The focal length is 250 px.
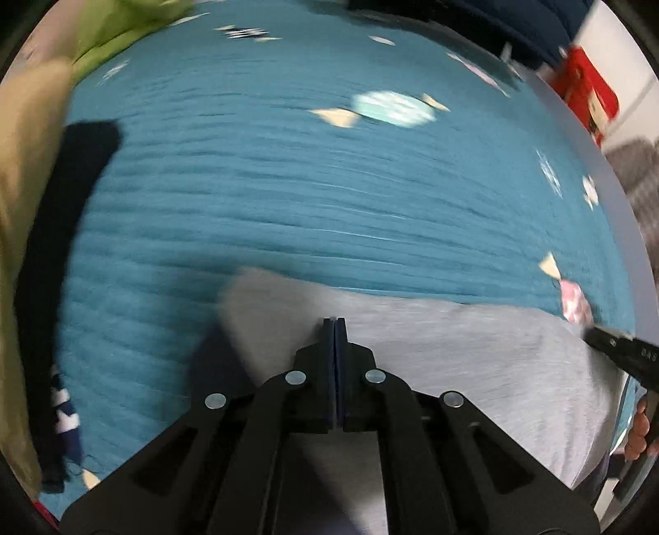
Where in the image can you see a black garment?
(61, 246)

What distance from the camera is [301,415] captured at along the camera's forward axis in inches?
2.58

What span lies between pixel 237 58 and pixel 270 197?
274 mm

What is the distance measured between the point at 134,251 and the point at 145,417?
112 mm

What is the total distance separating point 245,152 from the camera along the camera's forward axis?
18.3 cm

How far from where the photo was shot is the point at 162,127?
183mm

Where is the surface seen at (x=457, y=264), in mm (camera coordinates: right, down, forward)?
(98, -1, 178)

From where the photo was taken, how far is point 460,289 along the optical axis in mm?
169

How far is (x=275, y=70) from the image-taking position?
0.242 meters

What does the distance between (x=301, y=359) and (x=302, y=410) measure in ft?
0.090

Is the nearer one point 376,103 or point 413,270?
point 413,270

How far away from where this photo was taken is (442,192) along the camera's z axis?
20.4cm

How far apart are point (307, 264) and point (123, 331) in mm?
133

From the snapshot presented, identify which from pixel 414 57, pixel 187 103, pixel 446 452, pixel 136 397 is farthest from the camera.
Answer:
pixel 414 57

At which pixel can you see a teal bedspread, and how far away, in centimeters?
(288,185), 17.7 centimeters

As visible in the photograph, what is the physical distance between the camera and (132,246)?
0.139 metres

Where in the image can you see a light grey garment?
(473, 353)

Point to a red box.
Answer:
(584, 90)

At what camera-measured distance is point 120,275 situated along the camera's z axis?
0.427 ft

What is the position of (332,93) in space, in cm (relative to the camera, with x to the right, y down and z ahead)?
(0.2, -19.2, 23.5)

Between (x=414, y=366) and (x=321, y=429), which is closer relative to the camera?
(x=321, y=429)
